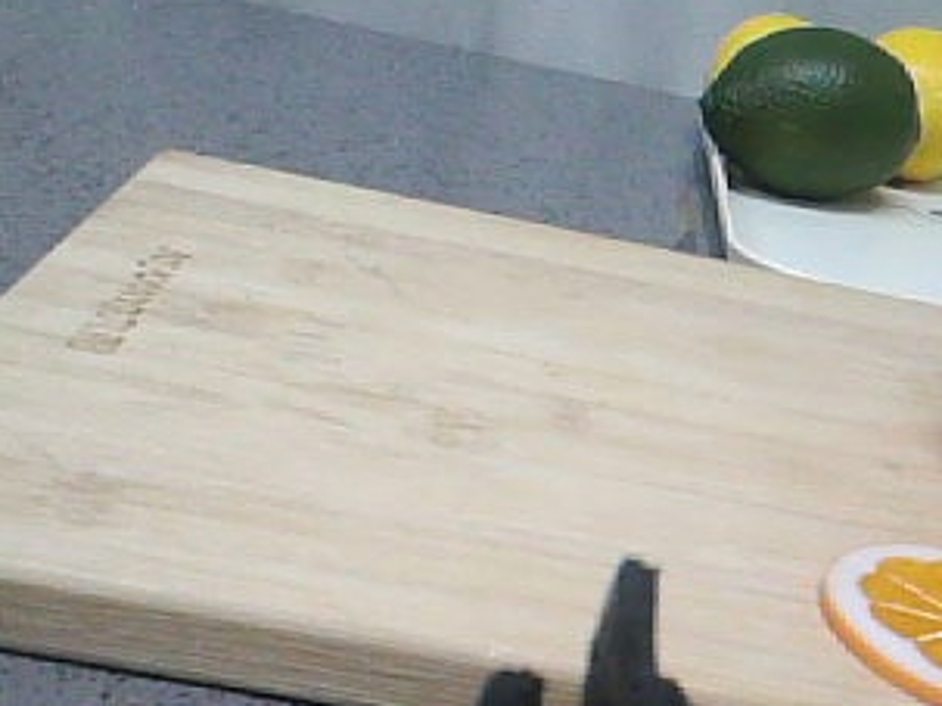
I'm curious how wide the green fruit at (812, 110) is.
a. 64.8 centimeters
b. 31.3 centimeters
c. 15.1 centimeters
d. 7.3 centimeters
d. 7.3 centimeters
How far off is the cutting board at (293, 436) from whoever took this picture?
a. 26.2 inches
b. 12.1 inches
b. 12.1 inches
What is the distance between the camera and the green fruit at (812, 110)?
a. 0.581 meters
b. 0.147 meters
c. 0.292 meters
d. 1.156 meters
a. 0.581 meters
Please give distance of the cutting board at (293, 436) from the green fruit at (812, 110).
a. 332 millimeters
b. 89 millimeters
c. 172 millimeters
a. 332 millimeters
